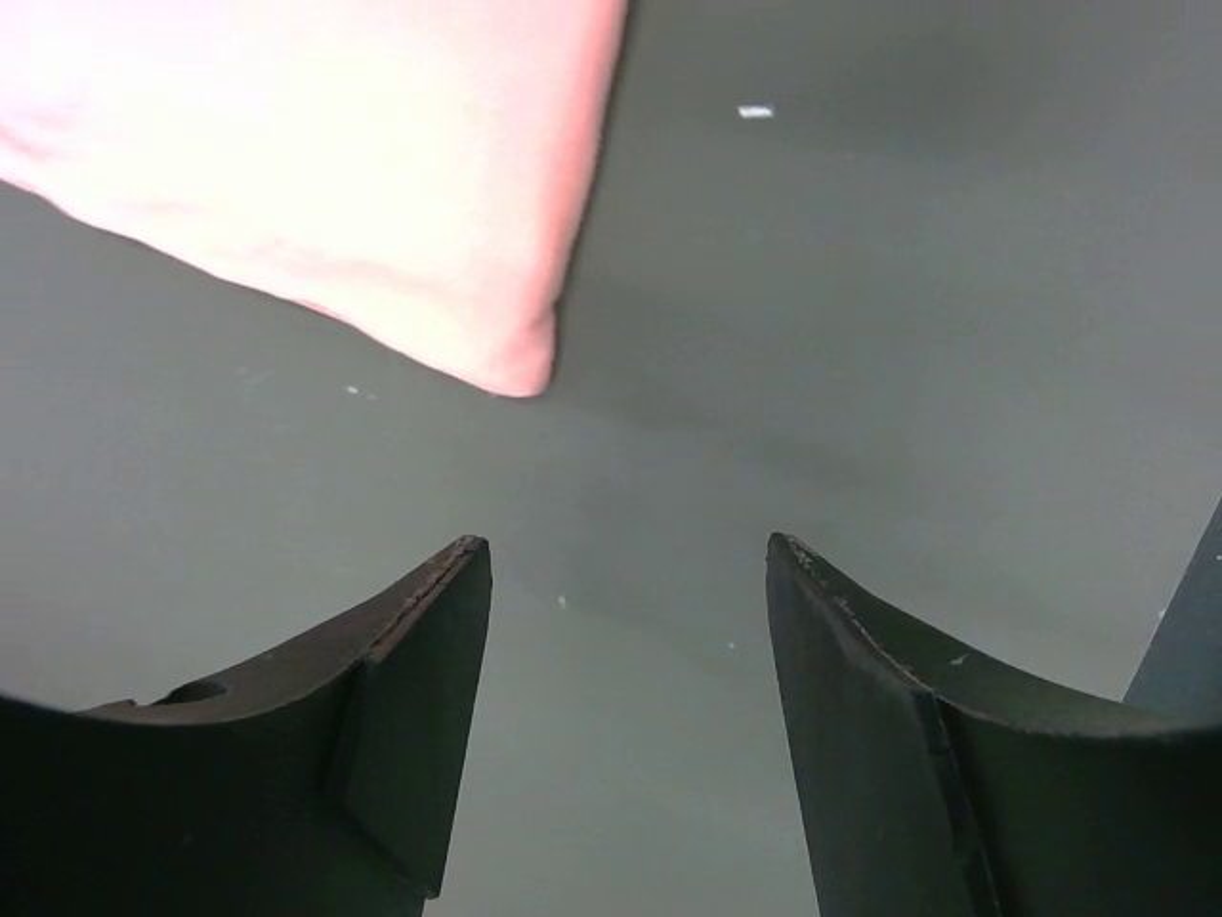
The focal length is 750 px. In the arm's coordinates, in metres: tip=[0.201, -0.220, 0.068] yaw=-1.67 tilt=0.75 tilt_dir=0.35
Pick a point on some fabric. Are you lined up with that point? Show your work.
Fabric: at (375, 163)
Spot straight below the gripper: (706, 490)
Gap right in the image ~ -0.087 m
Gap up in the image ~ 0.087 m
Image right, in the arm's axes = (cos(yaw), sin(yaw)) = (cos(-1.67), sin(-1.67)) = (-0.099, -0.995)
Image up, in the arm's axes = (-sin(yaw), cos(yaw)) = (0.995, -0.099)
Move = gap right * image right + gap up * image up = -0.087 * (-0.099, -0.995) + 0.087 * (0.995, -0.099) = (0.095, 0.078) m
Target = tip + move = (0.201, -0.220) + (0.095, 0.078) = (0.296, -0.142) m
Length of the move = sqrt(0.095**2 + 0.078**2) = 0.123 m
Lined up (within 0.02 m)? 0.123 >= 0.02, so no
